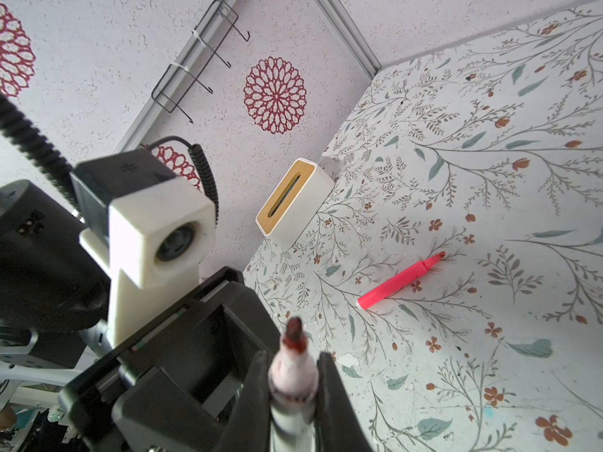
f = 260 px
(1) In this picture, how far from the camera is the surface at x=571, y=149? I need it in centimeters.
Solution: 26.3 cm from the camera.
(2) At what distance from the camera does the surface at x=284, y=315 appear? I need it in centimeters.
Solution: It's 46.0 cm away.
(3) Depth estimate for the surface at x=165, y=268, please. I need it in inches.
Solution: It's 3.9 in away.
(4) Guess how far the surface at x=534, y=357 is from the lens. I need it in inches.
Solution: 8.3 in or so.
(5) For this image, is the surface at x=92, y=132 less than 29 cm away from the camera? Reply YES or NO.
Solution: NO.
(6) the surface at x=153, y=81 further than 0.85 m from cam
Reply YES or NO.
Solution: NO.
